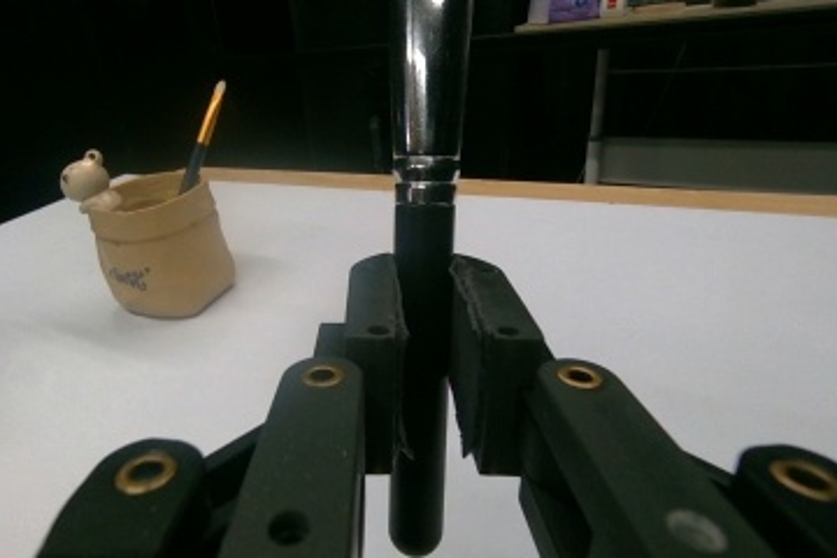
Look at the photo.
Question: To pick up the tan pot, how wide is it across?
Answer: 7.8 cm

